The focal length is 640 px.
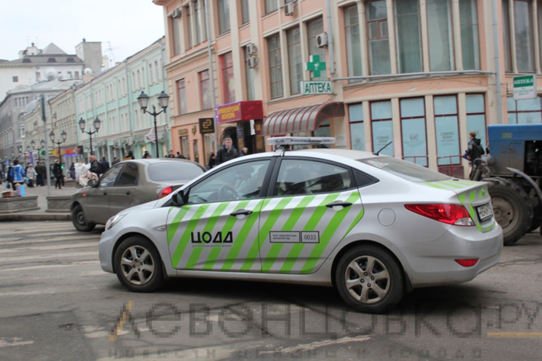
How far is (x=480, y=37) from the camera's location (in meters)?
24.5

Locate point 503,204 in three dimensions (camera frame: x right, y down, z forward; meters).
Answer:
(3.56, 0.36, 9.74)

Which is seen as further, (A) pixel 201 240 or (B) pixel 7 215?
(B) pixel 7 215

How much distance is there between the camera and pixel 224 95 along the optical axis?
1399 inches

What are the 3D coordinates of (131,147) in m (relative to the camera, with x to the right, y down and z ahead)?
(-12.79, -3.01, 58.31)

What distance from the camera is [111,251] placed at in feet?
24.1

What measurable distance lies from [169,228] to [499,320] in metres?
3.45

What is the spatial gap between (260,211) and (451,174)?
63.6 feet

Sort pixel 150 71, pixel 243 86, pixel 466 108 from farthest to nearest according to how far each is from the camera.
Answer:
pixel 150 71 > pixel 243 86 > pixel 466 108

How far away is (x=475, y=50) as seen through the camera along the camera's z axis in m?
24.5

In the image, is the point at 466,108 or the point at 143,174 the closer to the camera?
the point at 143,174

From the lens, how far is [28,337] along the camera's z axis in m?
5.54

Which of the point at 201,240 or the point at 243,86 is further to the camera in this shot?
the point at 243,86

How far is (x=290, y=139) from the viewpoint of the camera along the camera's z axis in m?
6.72

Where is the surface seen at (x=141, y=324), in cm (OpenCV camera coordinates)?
(-119, 132, 584)

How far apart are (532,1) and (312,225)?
23.3 metres

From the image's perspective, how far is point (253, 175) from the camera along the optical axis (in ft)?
21.7

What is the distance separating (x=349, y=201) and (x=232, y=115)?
88.4ft

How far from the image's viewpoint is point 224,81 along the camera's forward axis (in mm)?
35469

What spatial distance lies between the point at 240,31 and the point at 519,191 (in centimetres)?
2517

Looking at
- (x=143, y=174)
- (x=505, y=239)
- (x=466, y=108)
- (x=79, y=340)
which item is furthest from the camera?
(x=466, y=108)

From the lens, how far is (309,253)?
6.06 metres

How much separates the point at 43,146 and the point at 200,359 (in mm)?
79087
